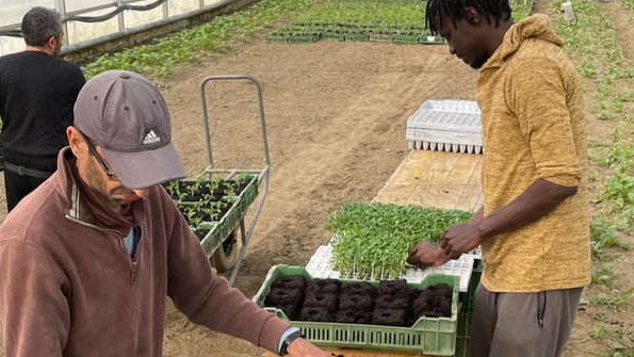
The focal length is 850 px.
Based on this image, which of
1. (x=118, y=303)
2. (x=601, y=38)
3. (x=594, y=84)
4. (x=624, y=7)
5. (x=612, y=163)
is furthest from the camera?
(x=624, y=7)

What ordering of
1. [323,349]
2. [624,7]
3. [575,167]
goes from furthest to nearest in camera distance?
[624,7] → [323,349] → [575,167]

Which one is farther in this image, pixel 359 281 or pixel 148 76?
pixel 148 76

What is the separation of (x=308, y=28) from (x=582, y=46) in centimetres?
522

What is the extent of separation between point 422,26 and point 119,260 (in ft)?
50.2

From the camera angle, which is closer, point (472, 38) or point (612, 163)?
point (472, 38)

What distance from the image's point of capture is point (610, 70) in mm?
12992

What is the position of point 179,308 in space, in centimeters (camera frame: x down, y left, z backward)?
(41, 43, -266)

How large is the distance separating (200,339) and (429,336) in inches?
98.8

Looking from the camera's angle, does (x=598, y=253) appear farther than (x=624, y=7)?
No

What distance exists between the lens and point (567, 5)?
1865cm

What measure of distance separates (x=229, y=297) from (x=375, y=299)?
1184 millimetres

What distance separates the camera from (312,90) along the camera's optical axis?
40.8ft

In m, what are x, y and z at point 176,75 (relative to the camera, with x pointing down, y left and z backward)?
(-1.60, 2.17, -13.19)

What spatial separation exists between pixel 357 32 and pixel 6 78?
12.0 meters

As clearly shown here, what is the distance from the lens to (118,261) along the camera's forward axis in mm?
2131

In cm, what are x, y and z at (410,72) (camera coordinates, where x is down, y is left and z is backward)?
(-169, -151, -1363)

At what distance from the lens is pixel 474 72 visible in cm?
1352

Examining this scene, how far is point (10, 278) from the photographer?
1.94 metres

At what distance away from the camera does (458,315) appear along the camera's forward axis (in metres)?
3.75

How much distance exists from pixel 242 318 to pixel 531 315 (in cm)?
105

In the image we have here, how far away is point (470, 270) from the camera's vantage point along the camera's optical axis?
3906 millimetres

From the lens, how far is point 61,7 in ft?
45.2
